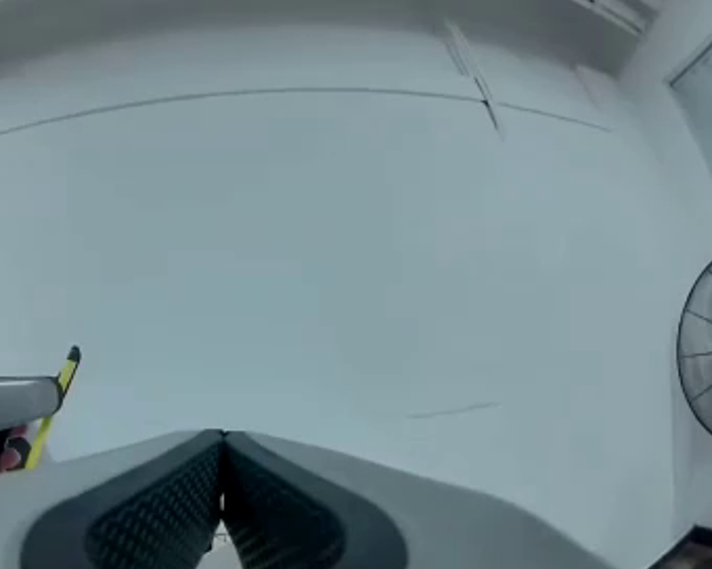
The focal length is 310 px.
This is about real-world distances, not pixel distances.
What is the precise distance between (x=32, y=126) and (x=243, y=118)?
0.891 meters

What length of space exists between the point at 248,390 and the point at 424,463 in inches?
20.44

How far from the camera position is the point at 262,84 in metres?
0.989

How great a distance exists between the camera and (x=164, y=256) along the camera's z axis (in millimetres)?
768

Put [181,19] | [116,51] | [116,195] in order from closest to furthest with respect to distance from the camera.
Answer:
[116,195] → [116,51] → [181,19]

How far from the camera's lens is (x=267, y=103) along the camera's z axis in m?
0.971

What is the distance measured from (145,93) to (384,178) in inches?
35.99

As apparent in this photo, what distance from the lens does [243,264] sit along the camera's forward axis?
2.713 feet

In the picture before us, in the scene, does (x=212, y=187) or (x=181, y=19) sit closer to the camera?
(x=212, y=187)

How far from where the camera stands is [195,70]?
37.18 inches

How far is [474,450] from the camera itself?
890 mm

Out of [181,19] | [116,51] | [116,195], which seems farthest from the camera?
[181,19]

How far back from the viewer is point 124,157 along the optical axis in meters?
0.793

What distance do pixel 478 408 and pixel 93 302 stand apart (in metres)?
1.152

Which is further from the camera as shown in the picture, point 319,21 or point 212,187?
point 319,21

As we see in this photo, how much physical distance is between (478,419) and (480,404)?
4.1 cm

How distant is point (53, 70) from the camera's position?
2.583 ft

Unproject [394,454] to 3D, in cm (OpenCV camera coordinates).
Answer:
(12.5, 44.7, 82.8)

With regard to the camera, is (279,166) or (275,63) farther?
(275,63)

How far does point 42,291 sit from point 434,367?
1.186m

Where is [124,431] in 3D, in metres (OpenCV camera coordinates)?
(-0.580, 0.414, 0.638)

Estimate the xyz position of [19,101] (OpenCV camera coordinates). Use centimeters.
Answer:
(-134.5, -83.9, 71.1)

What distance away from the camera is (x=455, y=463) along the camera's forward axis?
2.848ft
